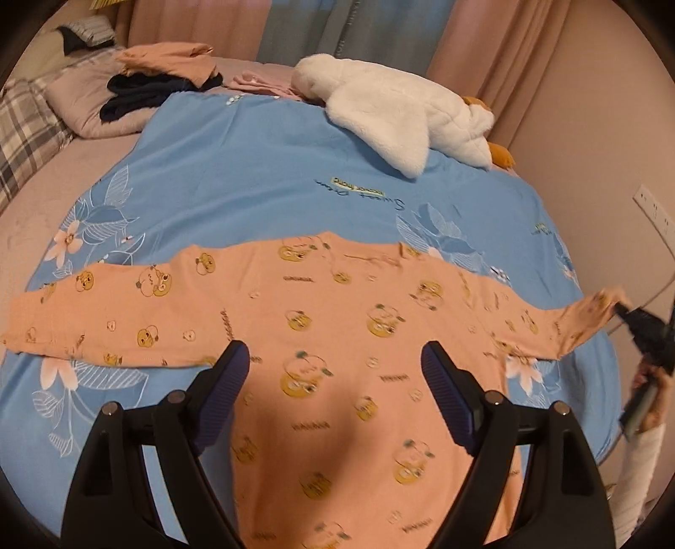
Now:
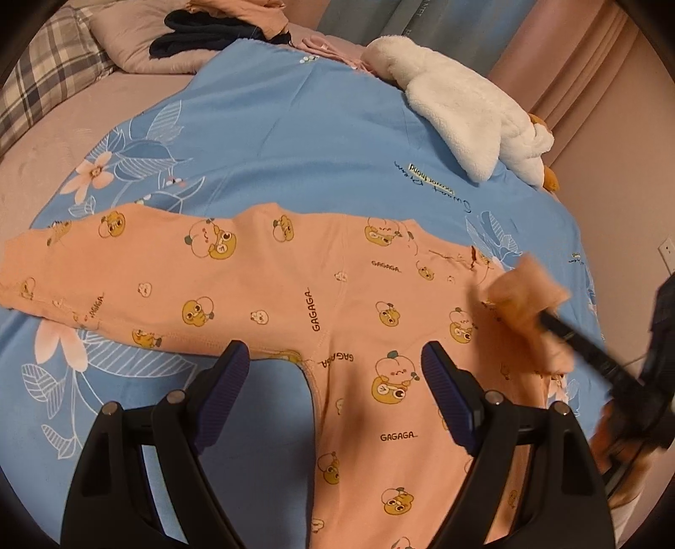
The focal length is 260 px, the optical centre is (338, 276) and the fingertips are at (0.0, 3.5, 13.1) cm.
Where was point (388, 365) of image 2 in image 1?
[298, 364]
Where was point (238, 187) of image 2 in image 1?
[173, 235]
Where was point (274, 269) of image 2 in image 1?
[199, 297]
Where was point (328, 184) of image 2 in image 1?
[248, 216]
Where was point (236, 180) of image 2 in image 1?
[169, 230]
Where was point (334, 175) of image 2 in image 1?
[254, 207]
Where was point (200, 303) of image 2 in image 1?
[148, 330]
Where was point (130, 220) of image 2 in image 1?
[96, 275]
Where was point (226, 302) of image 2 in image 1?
[166, 327]
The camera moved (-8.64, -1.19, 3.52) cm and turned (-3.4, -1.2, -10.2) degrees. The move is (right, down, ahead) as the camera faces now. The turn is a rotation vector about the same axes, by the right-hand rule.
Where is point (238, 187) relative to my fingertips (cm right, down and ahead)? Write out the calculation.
In image 1: (173, 235)
Lens distortion: too large to triangulate
Depth by eye ≈ 23.7 cm
Right of the camera ≈ -10.0 cm
Down from the camera ≈ -9.0 cm
Offset = (right, down, depth) - fingertips = (-10.0, -9.0, 23.7) - (0.0, 3.5, 13.1) = (-10.0, -12.5, 10.6) cm
Between the fingers? no
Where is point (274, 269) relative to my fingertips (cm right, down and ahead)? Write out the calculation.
In image 1: (199, 297)
Lens distortion: too large to triangulate
Depth by eye ≈ 20.4 cm
Right of the camera ≈ -5.2 cm
Down from the camera ≈ -0.6 cm
Offset = (right, down, depth) - fingertips = (-5.2, -0.6, 20.4) - (0.0, 3.5, 13.1) = (-5.2, -4.1, 7.3) cm
Between the fingers? no
